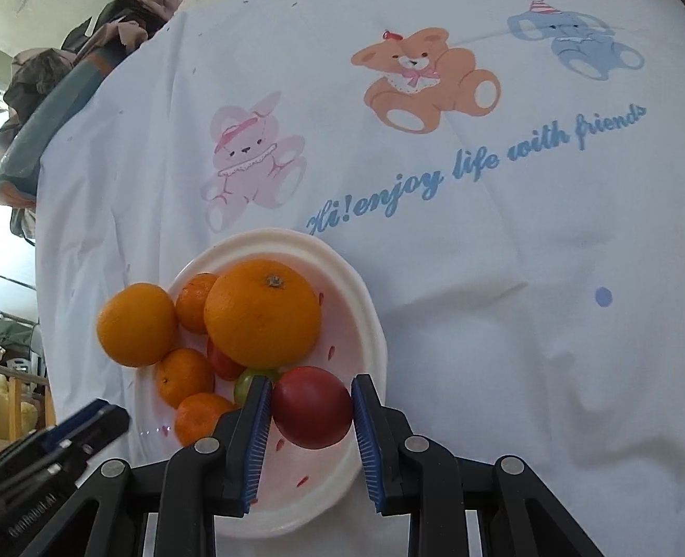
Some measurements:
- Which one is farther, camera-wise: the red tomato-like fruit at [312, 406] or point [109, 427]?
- Point [109, 427]
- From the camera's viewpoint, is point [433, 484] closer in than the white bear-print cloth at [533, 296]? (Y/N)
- Y
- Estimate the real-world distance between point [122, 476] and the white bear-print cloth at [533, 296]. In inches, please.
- Around 6.9 inches
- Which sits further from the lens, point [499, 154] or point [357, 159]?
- Point [357, 159]
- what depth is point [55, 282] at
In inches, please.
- Around 12.5 inches
